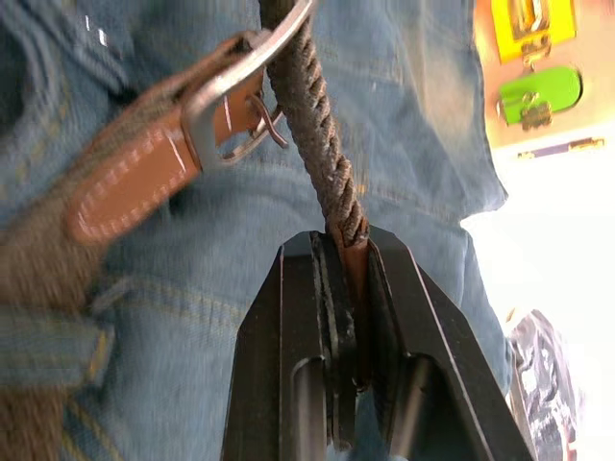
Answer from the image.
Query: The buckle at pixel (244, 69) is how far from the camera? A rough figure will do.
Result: ~71 mm.
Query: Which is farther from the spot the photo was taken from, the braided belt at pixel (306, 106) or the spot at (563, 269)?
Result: The spot at (563, 269).
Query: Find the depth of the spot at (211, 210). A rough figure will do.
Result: ~145 mm.
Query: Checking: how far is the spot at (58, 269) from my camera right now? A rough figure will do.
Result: ~95 mm.
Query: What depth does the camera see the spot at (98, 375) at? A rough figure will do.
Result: ~107 mm.
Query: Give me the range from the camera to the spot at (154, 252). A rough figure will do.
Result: ~126 mm.
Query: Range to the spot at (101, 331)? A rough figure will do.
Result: ~108 mm.
